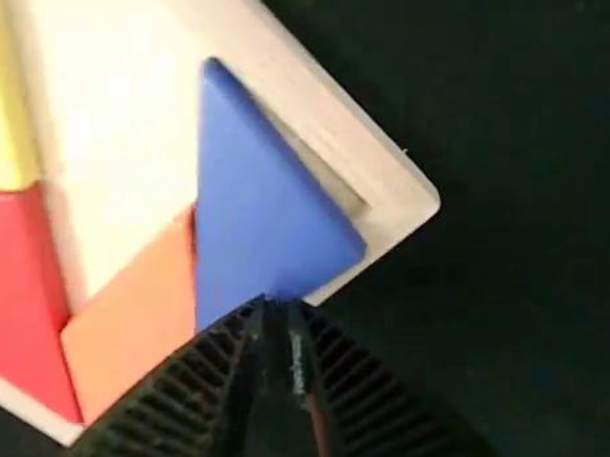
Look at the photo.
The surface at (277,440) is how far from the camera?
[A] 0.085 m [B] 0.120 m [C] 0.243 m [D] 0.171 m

D

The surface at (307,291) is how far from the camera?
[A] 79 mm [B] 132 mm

B

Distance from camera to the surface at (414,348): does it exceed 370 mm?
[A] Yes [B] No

B

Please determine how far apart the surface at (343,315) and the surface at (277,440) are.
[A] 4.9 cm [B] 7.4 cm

A

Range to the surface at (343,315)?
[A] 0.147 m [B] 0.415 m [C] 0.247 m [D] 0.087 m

A

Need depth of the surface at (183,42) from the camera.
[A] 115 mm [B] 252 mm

A

